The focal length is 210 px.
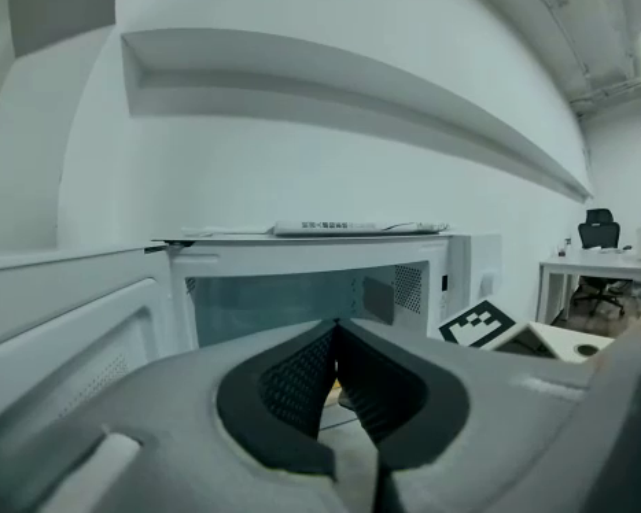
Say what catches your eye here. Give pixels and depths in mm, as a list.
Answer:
- open microwave (316,268): 206 mm

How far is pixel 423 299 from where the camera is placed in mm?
270

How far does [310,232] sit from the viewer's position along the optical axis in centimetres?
21.5

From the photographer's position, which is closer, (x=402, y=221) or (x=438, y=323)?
(x=438, y=323)

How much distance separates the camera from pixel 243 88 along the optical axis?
1.450 ft

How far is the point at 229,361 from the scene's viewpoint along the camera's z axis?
7.4cm

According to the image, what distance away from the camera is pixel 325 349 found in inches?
4.07

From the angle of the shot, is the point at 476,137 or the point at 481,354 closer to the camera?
the point at 481,354

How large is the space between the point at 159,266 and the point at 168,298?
0.026 meters

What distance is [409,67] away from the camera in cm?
40.7

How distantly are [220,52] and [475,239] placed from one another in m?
0.684

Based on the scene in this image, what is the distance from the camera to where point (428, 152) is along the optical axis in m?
0.638

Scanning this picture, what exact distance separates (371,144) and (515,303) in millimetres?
1267

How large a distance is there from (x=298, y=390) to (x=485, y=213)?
1056 mm

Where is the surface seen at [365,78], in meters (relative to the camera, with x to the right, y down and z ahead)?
(0.124, -0.517, 0.459)

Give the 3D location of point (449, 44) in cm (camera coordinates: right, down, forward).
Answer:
(48.5, -79.8, 44.5)

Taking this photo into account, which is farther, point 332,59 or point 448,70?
point 448,70

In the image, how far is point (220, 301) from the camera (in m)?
0.419
